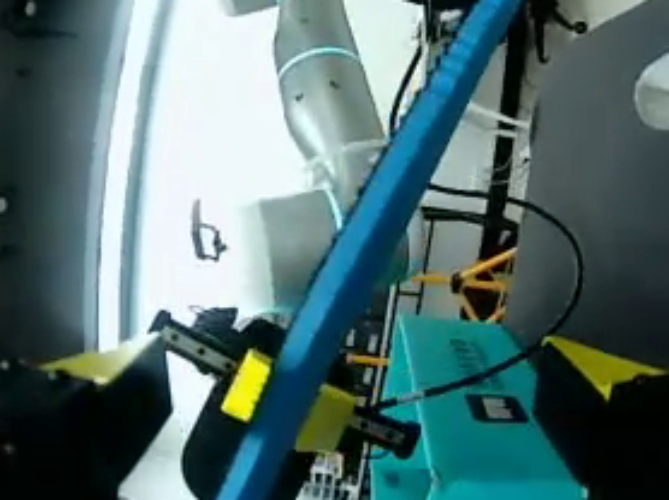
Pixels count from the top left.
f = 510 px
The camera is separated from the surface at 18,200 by 10.0 ft.
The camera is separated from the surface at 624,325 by 1.3 ft.
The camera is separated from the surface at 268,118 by 10.2 ft.
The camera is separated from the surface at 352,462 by 11.2 ft.
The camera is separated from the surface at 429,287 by 10.7 ft.
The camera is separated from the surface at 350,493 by 11.4 ft.
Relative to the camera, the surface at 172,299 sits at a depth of 11.3 ft.
